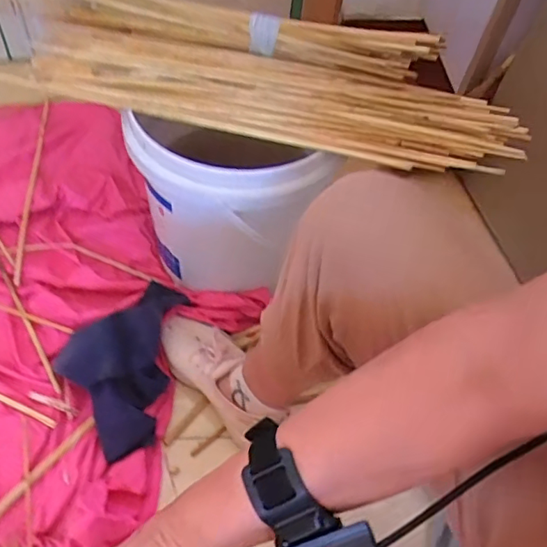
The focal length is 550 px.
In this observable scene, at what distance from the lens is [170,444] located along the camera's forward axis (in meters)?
0.741

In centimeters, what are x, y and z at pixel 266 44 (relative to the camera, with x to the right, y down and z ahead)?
(-0.8, -28.3, 65.9)

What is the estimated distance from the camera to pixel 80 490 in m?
0.688

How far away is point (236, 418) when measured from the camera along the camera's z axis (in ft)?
2.340

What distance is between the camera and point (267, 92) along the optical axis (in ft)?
2.061

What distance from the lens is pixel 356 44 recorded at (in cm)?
64.0

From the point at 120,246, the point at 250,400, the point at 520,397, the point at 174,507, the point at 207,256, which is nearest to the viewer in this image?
the point at 520,397

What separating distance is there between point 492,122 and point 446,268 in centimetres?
31.4

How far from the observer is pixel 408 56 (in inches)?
25.51

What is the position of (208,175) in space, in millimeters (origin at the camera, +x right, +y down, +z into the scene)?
(-73, -109, 599)

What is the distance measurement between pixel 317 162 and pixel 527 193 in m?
0.371

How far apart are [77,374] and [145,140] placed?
0.331 meters

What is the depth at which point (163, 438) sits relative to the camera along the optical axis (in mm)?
740

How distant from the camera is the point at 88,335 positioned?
75.6 centimetres

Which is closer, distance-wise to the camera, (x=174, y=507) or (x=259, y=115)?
(x=174, y=507)

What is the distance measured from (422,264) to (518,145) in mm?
317

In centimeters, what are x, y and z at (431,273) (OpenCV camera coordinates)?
(11.4, -0.1, 40.6)

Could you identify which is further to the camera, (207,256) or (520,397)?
(207,256)

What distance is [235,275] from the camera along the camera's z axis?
79.9 cm

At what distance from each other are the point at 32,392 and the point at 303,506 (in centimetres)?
53.3

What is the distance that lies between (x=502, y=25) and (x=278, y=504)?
2.875 ft

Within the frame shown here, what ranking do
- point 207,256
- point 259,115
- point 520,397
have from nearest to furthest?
point 520,397 < point 259,115 < point 207,256

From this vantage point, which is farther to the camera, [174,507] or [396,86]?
[396,86]
